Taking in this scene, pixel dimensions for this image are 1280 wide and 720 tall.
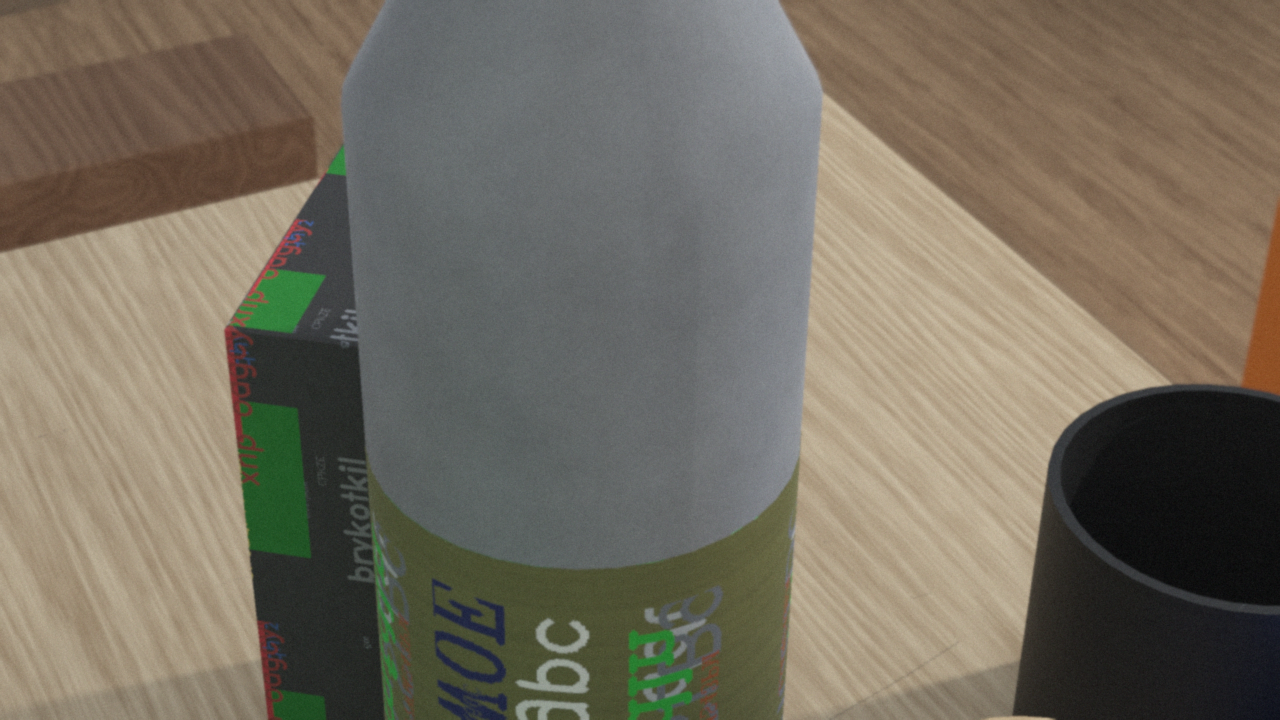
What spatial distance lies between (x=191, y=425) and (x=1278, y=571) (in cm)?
33.4

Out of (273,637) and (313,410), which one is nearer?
(313,410)

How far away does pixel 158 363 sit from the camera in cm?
74.7

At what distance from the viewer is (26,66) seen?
2846 millimetres

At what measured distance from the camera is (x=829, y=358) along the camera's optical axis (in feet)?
2.473

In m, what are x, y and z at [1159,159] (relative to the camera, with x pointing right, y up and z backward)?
(0.615, 0.237, -2.686)

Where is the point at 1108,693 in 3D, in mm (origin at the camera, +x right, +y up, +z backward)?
(114, -81, -551)

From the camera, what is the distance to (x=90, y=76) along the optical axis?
2070 mm

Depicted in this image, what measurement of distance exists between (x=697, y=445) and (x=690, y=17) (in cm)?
8.0

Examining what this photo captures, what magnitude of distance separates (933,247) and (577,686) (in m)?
0.403

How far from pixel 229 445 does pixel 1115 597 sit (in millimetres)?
299

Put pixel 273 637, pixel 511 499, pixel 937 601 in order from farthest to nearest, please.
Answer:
pixel 937 601
pixel 273 637
pixel 511 499

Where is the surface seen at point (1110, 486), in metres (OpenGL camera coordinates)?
(0.125, -0.034, -0.602)

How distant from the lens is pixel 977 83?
283.8 centimetres

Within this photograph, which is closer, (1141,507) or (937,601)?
(1141,507)

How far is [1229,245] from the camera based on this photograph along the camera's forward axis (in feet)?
8.297

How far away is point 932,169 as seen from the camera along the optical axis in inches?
104.74

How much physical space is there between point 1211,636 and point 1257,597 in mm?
103

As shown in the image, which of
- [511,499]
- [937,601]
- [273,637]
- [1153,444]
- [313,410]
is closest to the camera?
[511,499]

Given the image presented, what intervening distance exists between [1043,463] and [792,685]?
0.432 feet

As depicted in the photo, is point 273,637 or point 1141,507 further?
point 1141,507

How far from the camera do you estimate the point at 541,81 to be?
37.7 centimetres

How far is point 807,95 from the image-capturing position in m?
0.405
